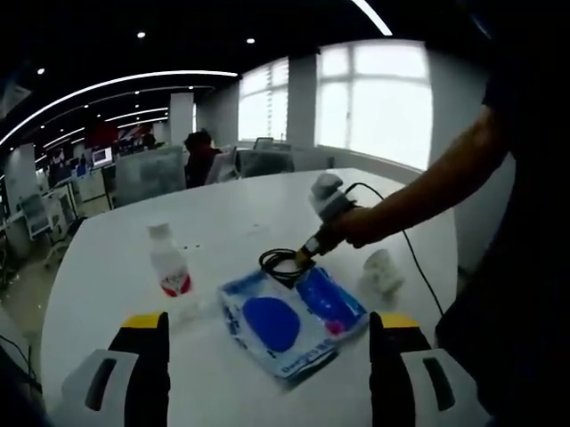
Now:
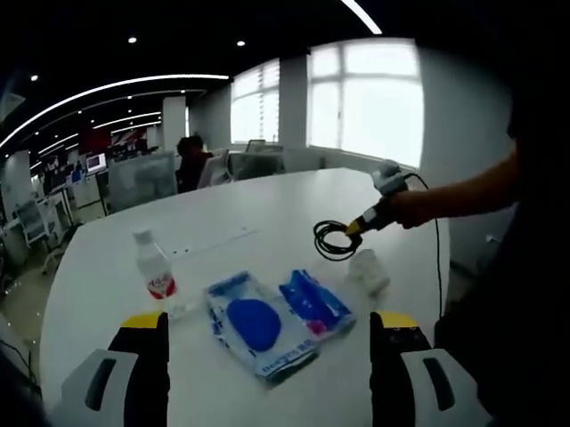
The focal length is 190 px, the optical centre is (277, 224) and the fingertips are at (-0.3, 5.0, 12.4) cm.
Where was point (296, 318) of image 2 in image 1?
[314, 317]
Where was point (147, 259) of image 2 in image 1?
[162, 254]
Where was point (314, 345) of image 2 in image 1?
[333, 344]
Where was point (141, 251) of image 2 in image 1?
[156, 245]
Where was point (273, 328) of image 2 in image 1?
[292, 328]
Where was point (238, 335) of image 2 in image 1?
[255, 335]
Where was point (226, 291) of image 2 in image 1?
[242, 289]
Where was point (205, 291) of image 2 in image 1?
[220, 289]
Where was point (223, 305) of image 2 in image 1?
[239, 304]
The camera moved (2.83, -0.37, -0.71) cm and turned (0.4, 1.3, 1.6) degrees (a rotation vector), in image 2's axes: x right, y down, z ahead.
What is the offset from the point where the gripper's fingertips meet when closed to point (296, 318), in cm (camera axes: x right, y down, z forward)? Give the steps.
Same point in image 1: (314, 317)
Lens distortion: too large to triangulate
Depth ≈ 29.3 cm
Right of the camera ≈ 3.2 cm
Down from the camera ≈ 15.9 cm
From the fingertips = (right, down, depth) - fingertips = (3.2, 15.9, 29.3) - (-0.3, 5.0, 12.4) = (3.5, 10.9, 16.9) cm
Between the fingers? no
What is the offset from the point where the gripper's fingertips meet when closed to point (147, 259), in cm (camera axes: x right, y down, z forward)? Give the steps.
Same point in image 1: (162, 254)
Lens distortion: too large to triangulate
Depth ≈ 22.0 cm
Right of the camera ≈ -18.4 cm
Down from the camera ≈ 4.9 cm
From the fingertips = (right, down, depth) - fingertips = (-18.4, 4.9, 22.0) - (-0.3, 5.0, 12.4) = (-18.1, -0.1, 9.6) cm
Between the fingers? no
